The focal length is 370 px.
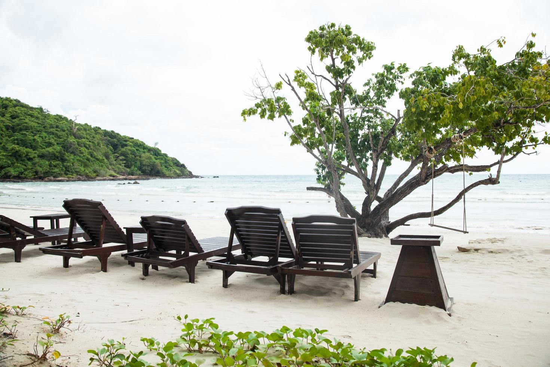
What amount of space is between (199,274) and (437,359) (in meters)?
3.87

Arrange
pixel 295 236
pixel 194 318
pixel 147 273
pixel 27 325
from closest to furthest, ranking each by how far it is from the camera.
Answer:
pixel 27 325 → pixel 194 318 → pixel 295 236 → pixel 147 273

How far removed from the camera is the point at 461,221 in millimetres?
15812

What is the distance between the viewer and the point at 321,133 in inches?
354

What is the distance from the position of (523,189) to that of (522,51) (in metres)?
37.2

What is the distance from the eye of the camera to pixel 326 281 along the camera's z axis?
16.8ft

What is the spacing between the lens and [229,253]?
490 centimetres

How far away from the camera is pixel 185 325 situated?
9.33 feet

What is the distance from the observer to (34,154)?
5756 cm

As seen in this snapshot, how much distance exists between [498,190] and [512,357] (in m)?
41.6

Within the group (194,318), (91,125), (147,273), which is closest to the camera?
(194,318)

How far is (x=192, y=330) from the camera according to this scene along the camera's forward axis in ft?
9.46

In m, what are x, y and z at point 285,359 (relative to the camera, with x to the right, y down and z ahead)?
(0.07, 1.10, 2.32)

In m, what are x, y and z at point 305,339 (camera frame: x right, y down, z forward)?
(0.24, 1.25, 2.98)

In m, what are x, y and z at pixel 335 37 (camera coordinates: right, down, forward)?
(1.33, -3.24, 8.26)

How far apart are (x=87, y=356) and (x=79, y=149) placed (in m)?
70.9

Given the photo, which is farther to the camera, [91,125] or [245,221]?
[91,125]

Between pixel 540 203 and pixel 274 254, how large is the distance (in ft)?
85.1

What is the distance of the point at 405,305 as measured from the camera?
3773 millimetres

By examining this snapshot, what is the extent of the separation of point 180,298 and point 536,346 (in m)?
3.40

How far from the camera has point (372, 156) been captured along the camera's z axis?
985 cm

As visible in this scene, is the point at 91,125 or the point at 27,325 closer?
the point at 27,325

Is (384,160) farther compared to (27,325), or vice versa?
(384,160)
